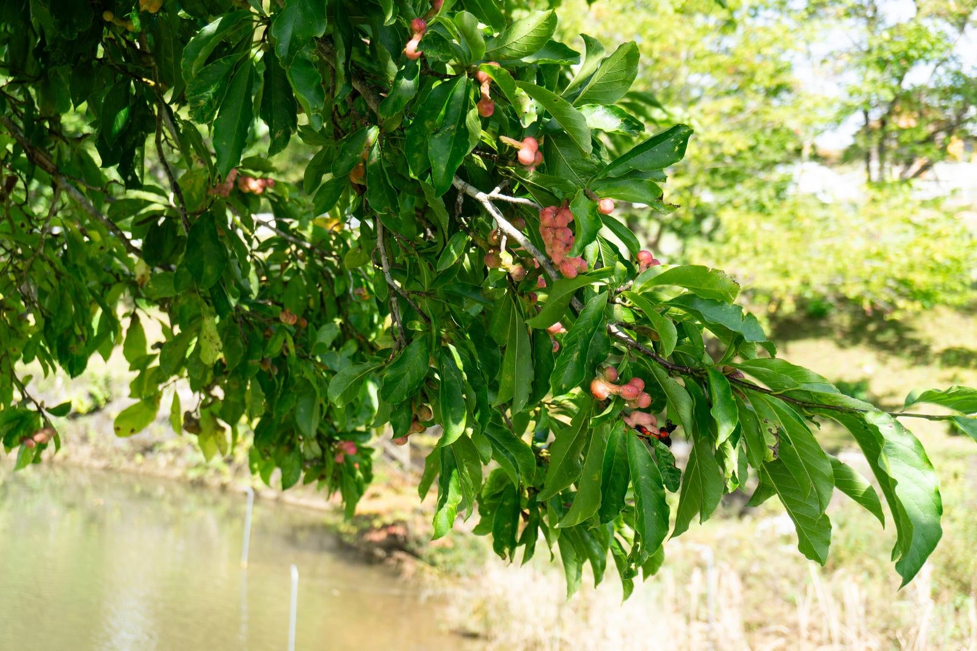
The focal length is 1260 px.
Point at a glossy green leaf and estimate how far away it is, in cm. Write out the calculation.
Pixel: (234, 120)
Edge pixels: (222, 175), (247, 61)
Span in pixels = sqrt((247 - 222)^2 + (175 - 61)^2) = 117 px
Physical span ≈ 12.4 cm
Depth = focal length * physical span / span in pixels = 1260 * 12.4 / 117 = 133.5 cm
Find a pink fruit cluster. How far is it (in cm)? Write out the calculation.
Pixel: (560, 239)
Edge pixels: (548, 205), (573, 276)
Span in pixels = sqrt((573 - 548)^2 + (276 - 205)^2) = 75 px
Physical span ≈ 7.5 cm
Depth = focal length * physical span / span in pixels = 1260 * 7.5 / 75 = 126.0 cm
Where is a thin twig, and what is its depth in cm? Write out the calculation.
Pixel: (389, 281)
Edge pixels: (376, 217), (403, 345)
Span in pixels = sqrt((403 - 376)^2 + (345 - 217)^2) = 131 px
Physical span ≈ 15.1 cm
Depth = focal length * physical span / span in pixels = 1260 * 15.1 / 131 = 145.2 cm
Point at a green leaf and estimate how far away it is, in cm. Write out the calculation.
Pixel: (901, 484)
Edge pixels: (874, 411), (928, 556)
Span in pixels = sqrt((928 - 874)^2 + (556 - 411)^2) = 155 px
Physical span ≈ 14.1 cm
Depth = focal length * physical span / span in pixels = 1260 * 14.1 / 155 = 114.6 cm
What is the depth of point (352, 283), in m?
2.122
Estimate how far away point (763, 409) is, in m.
1.195
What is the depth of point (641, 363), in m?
1.260
